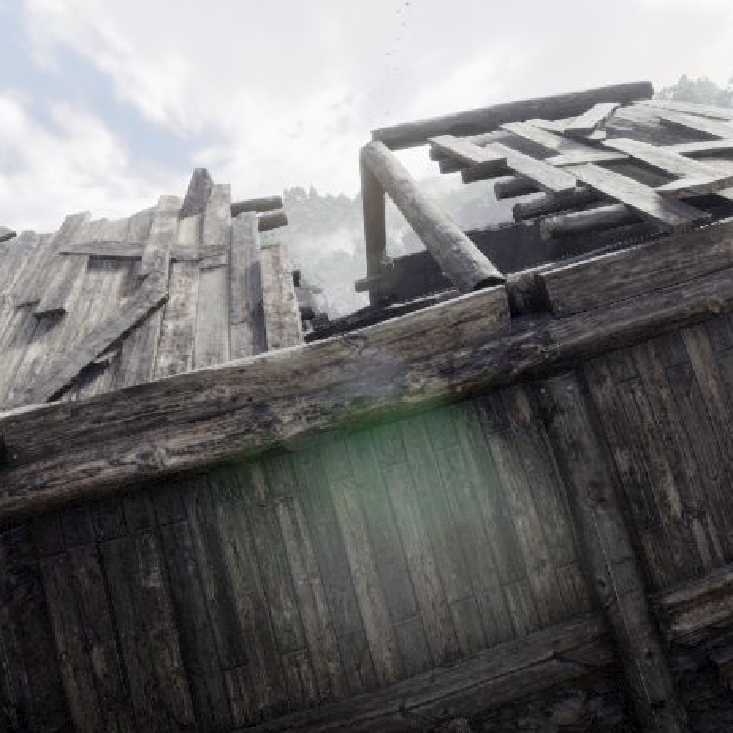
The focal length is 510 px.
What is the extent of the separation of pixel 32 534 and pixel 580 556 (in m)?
4.53

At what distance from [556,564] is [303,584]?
2162 mm

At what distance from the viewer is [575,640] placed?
4.50m

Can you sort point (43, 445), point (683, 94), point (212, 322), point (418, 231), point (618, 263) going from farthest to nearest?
point (683, 94), point (418, 231), point (212, 322), point (618, 263), point (43, 445)

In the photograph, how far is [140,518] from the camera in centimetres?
425

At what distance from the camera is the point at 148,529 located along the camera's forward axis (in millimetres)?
4204

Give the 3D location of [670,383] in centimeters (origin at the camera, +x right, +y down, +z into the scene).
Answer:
(270, 13, 459)

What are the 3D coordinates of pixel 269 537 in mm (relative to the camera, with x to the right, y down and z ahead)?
(-814, 1405, 4370)

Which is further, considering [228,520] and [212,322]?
[212,322]

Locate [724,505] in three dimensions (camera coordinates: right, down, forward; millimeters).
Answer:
(3154, 1204, 4668)

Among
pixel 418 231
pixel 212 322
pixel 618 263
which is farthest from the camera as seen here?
pixel 418 231

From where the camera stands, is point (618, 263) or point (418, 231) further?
point (418, 231)

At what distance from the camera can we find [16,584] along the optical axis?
13.3ft

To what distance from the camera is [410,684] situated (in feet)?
14.6

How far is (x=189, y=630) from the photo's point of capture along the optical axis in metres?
4.32

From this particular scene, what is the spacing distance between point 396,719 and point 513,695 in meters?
0.99

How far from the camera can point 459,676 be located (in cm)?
447

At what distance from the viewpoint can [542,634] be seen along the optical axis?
4.52 meters

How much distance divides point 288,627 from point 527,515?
2.21m

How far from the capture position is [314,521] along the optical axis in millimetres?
4396

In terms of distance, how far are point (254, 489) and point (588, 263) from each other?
350 centimetres

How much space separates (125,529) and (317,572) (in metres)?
1.61

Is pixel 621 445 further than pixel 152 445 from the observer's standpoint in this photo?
Yes
